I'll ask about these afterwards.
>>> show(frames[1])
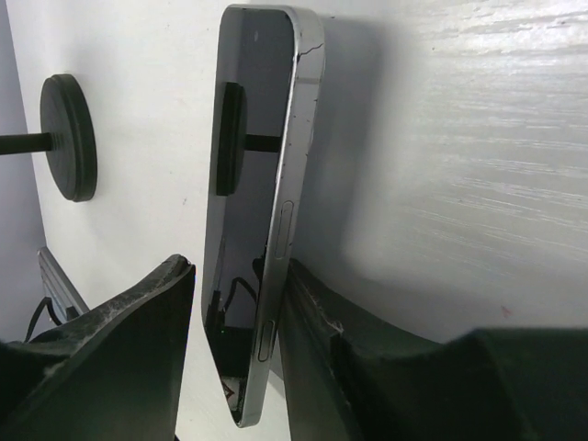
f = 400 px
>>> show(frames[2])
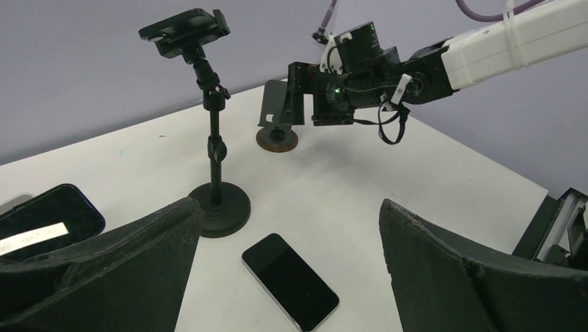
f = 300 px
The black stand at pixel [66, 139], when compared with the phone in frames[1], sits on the left.
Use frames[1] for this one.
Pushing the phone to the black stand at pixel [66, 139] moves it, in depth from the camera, farther
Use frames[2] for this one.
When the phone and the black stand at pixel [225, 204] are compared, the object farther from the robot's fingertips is the black stand.
